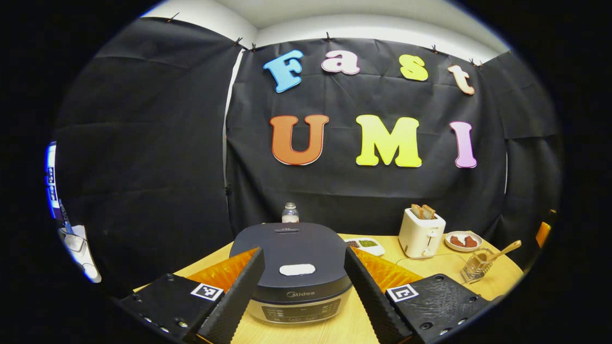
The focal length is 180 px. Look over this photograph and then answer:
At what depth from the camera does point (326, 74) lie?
0.837 m

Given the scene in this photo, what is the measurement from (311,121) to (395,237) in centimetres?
74.5

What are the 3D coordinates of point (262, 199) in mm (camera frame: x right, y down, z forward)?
(-237, 169, 900)

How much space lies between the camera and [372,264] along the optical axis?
4.07 inches

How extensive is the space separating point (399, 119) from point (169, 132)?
1134 millimetres

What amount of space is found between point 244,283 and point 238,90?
3.737 ft

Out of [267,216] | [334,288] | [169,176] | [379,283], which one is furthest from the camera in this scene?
[267,216]

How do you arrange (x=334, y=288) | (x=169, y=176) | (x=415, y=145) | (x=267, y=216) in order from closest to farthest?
1. (x=334, y=288)
2. (x=169, y=176)
3. (x=415, y=145)
4. (x=267, y=216)

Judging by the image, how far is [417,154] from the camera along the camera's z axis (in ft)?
2.385

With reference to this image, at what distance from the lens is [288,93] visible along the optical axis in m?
0.884

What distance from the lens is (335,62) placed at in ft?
2.680

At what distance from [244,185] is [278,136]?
357 millimetres

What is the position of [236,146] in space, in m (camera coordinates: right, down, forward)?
(-0.393, -0.167, 0.917)

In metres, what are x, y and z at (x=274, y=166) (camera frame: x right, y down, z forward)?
(-0.161, -0.033, 0.877)

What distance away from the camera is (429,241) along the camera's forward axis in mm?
397

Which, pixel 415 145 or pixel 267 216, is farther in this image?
pixel 267 216

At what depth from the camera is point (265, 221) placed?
0.904 meters

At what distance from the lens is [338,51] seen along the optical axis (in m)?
0.808

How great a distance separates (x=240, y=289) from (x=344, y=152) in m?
0.799

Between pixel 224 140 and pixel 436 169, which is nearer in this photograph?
pixel 436 169

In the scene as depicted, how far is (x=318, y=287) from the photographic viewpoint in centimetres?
16.9

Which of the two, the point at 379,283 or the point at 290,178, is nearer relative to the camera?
the point at 379,283

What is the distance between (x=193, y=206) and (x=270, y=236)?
2.169 feet
